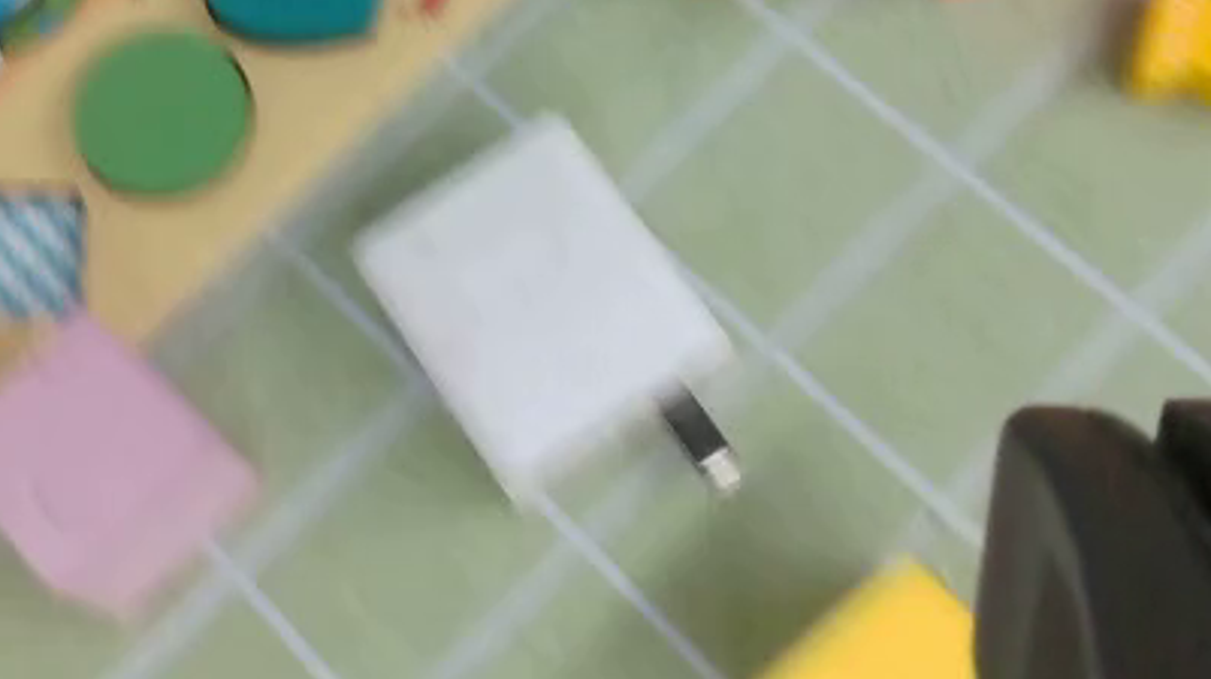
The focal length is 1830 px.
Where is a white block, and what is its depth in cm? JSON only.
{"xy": [539, 309], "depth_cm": 31.6}
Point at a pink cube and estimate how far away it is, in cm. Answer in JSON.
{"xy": [95, 466], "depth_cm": 31.1}
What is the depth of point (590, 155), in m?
0.320
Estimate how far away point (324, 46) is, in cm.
36.8
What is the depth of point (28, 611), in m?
0.341
